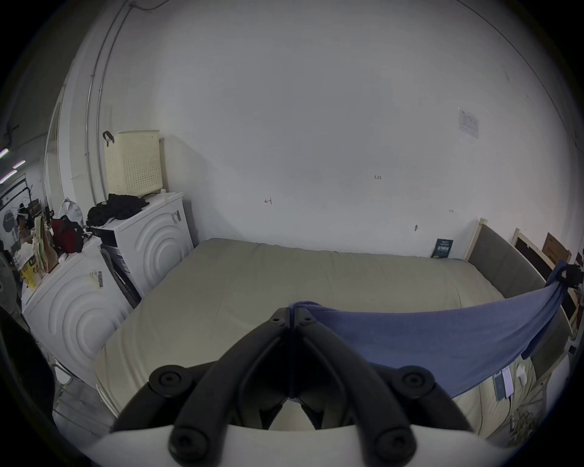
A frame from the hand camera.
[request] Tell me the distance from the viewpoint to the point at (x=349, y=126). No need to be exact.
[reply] About 80 cm
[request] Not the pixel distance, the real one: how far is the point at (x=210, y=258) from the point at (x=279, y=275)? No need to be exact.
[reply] About 43 cm
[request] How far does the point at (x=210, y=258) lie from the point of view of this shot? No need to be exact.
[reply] About 95 cm
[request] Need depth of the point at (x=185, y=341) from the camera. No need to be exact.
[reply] About 47 cm
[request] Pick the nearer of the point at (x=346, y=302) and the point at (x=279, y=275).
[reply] The point at (x=346, y=302)
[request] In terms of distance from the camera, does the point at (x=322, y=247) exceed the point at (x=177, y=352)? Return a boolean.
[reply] True
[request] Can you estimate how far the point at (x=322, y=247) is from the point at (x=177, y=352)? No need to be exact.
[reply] About 101 cm
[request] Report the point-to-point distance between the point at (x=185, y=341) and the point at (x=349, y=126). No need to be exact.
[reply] About 127 cm
